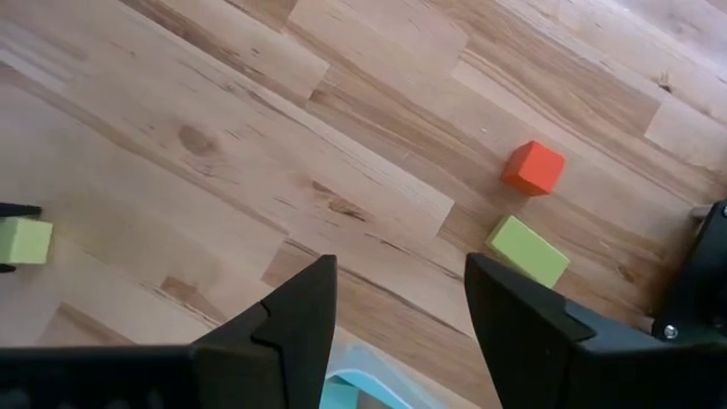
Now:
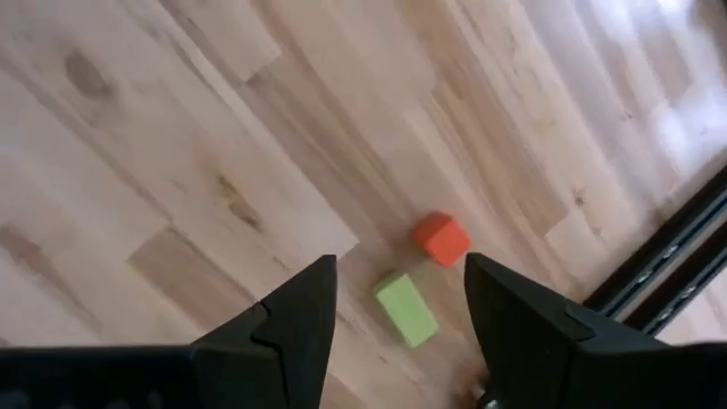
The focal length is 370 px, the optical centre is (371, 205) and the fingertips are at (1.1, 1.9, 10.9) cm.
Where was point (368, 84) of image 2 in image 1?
[409, 62]
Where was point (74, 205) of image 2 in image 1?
[211, 244]
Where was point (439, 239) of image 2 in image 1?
[529, 164]
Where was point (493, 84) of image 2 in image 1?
[522, 17]
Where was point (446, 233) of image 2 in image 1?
[534, 156]
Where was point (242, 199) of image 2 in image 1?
[338, 196]
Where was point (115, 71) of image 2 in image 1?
[212, 127]
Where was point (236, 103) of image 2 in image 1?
[308, 119]
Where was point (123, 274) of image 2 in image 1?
[261, 292]
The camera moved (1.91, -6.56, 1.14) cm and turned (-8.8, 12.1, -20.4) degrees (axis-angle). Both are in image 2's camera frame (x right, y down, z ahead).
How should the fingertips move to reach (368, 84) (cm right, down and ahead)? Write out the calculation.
In image 1: (409, 62)
Lens distortion: small
Corrected for the turn = (409, 62) rotated by (8.8, -12.1, 20.4) degrees = (393, 6)
Disparity in y = 6 - 84 = -78 px
Pixels from centre = 6 - 205 = -199 px
Depth = (focal length · move down - pixels from centre · move ahead) / disparity = (370 · (-6.56) - (-199) · 1.14) / (-78) = (-2427.2 - (-226.86)) / (-78) = -2200.34 / (-78) = 28.2 cm
Right of the camera = (x - centre x) · depth / focal length = (368 - 371) · 28.2 / 370 = -0.2 cm
Down from the camera = (y - centre y) · depth / focal length = (84 - 205) · 28.2 / 370 = -9.2 cm
Offset = (right, down, depth) - fingertips = (-0.2, -9.2, 28.2) - (1.1, 1.9, 10.9) = (-1.3, -11.1, 17.3) cm
Between the fingers? no
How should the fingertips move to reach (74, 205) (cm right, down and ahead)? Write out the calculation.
In image 1: (211, 244)
Lens distortion: small
Corrected for the turn = (211, 244) rotated by (8.8, -12.1, 20.4) degrees = (113, 108)
Disparity in y = 108 - 205 = -97 px
Pixels from centre = 108 - 205 = -97 px
Depth = (focal length · move down - pixels from centre · move ahead) / disparity = (370 · (-6.56) - (-97) · 1.14) / (-97) = (-2427.2 - (-110.58)) / (-97) = -2316.62 / (-97) = 23.9 cm
Right of the camera ≈ -19.5 cm
Down from the camera ≈ 0.0 cm
Offset = (right, down, depth) - fingertips = (-19.5, 0.0, 23.9) - (1.1, 1.9, 10.9) = (-20.6, -1.9, 13.0) cm
Between the fingers? no
